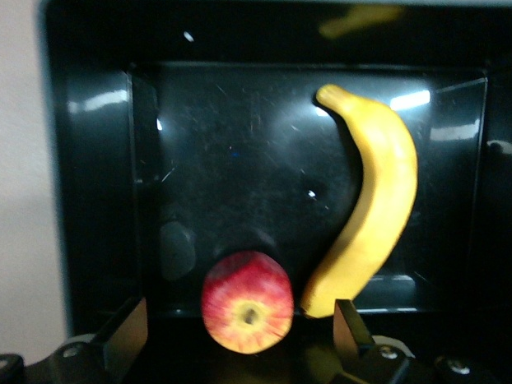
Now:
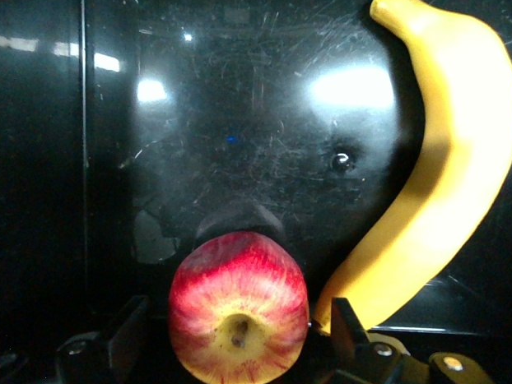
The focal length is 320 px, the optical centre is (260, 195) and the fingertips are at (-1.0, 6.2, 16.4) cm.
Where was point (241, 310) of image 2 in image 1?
[249, 301]
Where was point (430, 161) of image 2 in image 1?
[367, 195]
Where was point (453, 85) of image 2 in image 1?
[373, 147]
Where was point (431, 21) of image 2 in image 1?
[355, 106]
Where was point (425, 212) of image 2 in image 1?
[365, 230]
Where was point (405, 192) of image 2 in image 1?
[353, 216]
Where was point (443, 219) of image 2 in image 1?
[376, 234]
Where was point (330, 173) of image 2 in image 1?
[303, 205]
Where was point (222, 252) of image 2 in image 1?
[234, 266]
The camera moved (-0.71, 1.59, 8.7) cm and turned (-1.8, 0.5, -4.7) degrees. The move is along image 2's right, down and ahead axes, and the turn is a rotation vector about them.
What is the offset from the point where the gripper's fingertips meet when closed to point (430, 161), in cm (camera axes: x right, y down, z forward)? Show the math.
In image 1: (367, 195)
Lens distortion: small
Corrected for the turn = (367, 195) rotated by (1.8, -0.5, 4.7) degrees = (364, 194)
Parallax in x = 364 - 430 = -66 px
Pixels from centre = 364 - 260 = 104 px
Depth = (focal length * move right - pixels from centre * move ahead) / parallax = (320 * (-0.71) - 104 * 8.7) / (-66) = (-227.2 - 904.8) / (-66) = -1132 / (-66) = 17.2 cm
Right of the camera = (x - centre x) * depth / focal length = (430 - 260) * 17.2 / 320 = 9.1 cm
Down from the camera = (y - centre y) * depth / focal length = (161 - 195) * 17.2 / 320 = -1.8 cm
Offset = (right, down, depth) - fingertips = (9.1, -1.8, 17.2) - (-1.0, 6.2, 16.4) = (10.1, -8.0, 0.8) cm
Between the fingers? no
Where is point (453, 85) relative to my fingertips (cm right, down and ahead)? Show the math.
In image 1: (373, 147)
Lens distortion: small
Corrected for the turn = (373, 147) rotated by (1.8, -0.5, 4.7) degrees = (374, 146)
Parallax in x = 374 - 453 = -79 px
Pixels from centre = 374 - 260 = 114 px
Depth = (focal length * move right - pixels from centre * move ahead) / parallax = (320 * (-0.71) - 114 * 8.7) / (-79) = (-227.2 - 991.8) / (-79) = -1219 / (-79) = 15.4 cm
Right of the camera: about 9.4 cm
Down from the camera: about -5.4 cm
Offset = (right, down, depth) - fingertips = (9.4, -5.4, 15.4) - (-1.0, 6.2, 16.4) = (10.4, -11.6, -1.0) cm
Between the fingers? no
